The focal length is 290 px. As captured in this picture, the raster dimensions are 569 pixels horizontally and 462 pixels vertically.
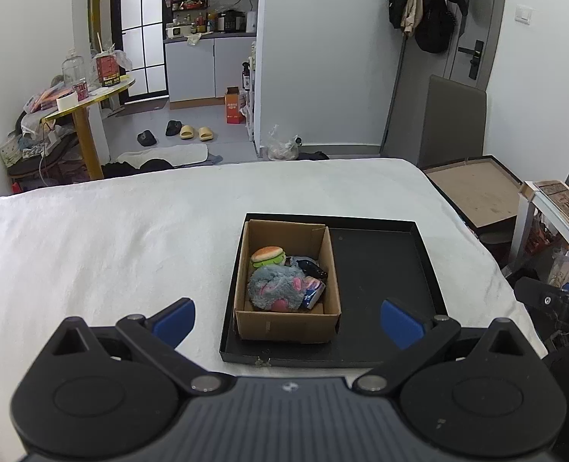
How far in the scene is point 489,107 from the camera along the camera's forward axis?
878mm

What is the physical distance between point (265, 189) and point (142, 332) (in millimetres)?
669

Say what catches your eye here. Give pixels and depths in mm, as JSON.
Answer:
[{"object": "burger plush", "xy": [267, 254], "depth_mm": 457}, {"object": "black tray", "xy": [380, 268], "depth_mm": 536}, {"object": "yellow round table", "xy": [97, 97], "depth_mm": 730}, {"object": "cardboard box", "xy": [288, 323], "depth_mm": 365}, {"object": "framed board", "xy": [475, 184], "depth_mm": 798}, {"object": "white bed", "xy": [120, 245], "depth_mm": 557}]

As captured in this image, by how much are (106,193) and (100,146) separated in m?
1.147

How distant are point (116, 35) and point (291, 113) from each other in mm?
2276

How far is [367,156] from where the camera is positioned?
186.0 cm

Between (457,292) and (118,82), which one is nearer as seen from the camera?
(457,292)

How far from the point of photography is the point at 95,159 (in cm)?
103.1

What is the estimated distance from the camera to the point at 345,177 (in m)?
0.794

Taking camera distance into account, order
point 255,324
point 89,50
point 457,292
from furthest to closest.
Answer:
point 89,50, point 457,292, point 255,324

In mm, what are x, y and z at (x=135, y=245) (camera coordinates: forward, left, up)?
(560, 326, -31)

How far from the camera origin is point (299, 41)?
4.270ft

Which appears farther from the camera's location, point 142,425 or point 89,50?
point 89,50

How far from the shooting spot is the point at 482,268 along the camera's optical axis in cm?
52.5

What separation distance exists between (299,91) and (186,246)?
128.8 cm

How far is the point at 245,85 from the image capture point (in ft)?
5.552

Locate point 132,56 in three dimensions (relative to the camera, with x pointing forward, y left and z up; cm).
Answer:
(225.9, 161.4, 184.5)

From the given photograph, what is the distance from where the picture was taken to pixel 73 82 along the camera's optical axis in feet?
2.712
